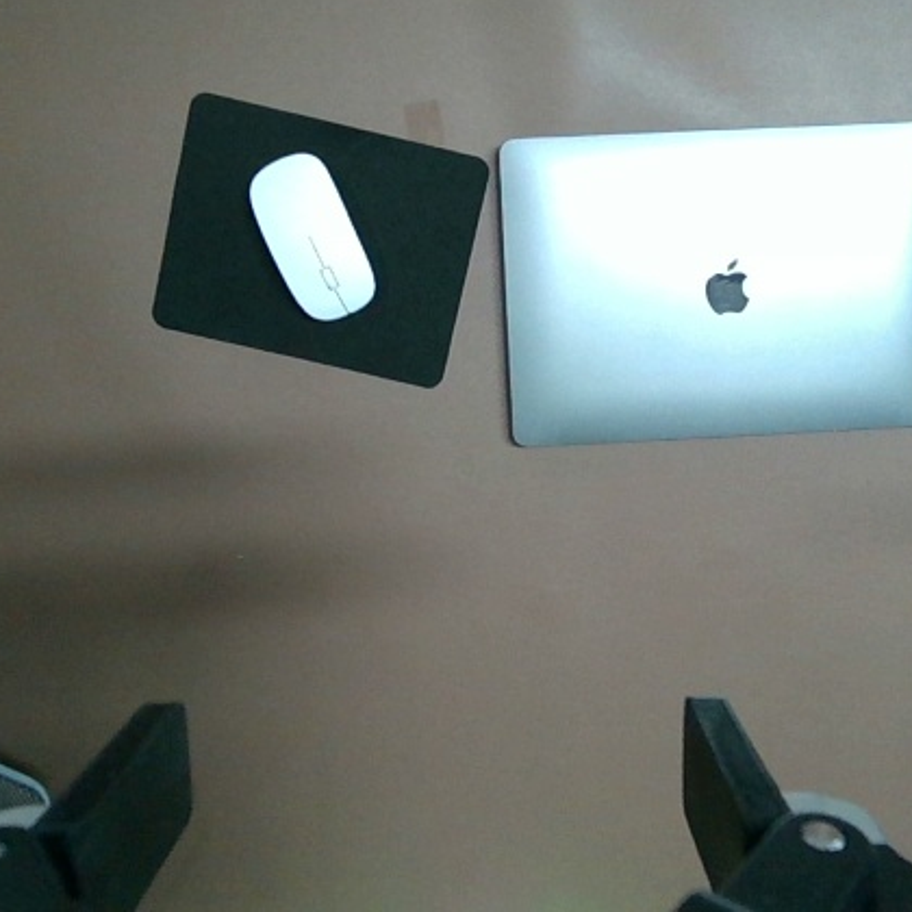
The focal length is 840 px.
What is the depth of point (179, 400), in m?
0.594
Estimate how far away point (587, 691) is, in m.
0.630
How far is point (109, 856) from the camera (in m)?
0.119
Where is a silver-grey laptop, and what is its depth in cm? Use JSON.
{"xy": [715, 283], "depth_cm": 58.2}
